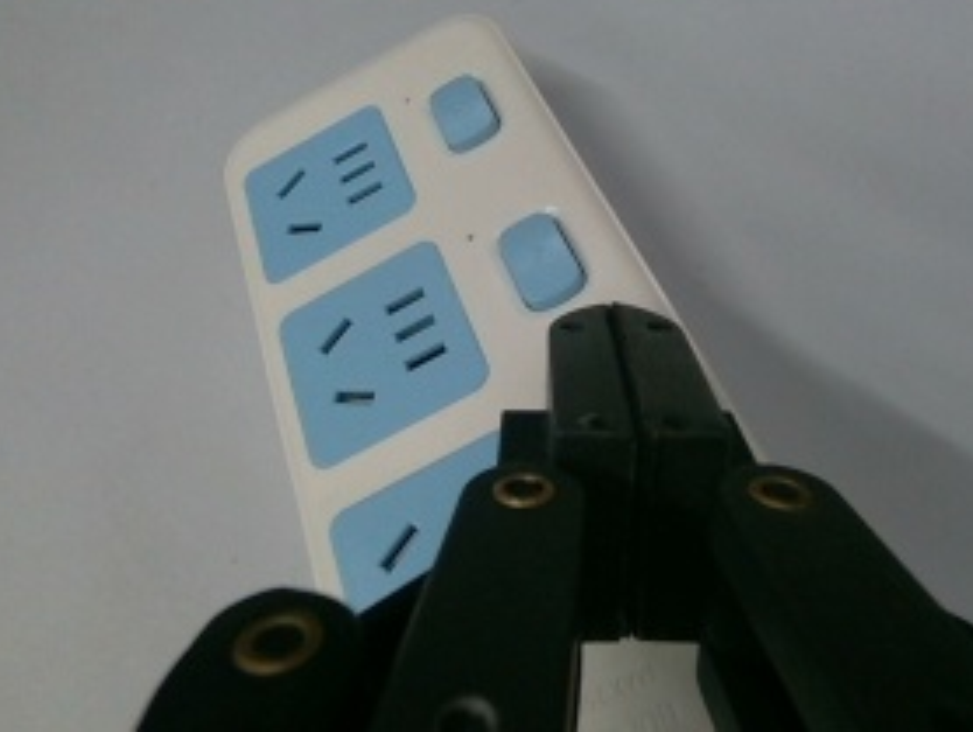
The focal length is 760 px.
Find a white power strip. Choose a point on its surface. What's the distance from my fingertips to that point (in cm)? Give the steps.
Where the fingertips would meet: pixel (591, 355), depth ~ 11.2 cm
White power strip: pixel (432, 232), depth ~ 14.4 cm
Ahead = object depth - fingertip depth = 14.4 - 11.2 = 3.2 cm
Right of the fingertips ~ -2.7 cm
Down from the fingertips ~ -2.1 cm
Total distance = sqrt(ahead**2 + right**2 + down**2) = sqrt(3.2**2 + (-2.7)**2 + (-2.1)**2) = 4.7 cm
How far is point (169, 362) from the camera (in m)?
0.190
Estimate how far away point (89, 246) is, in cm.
22.1
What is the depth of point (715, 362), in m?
0.148
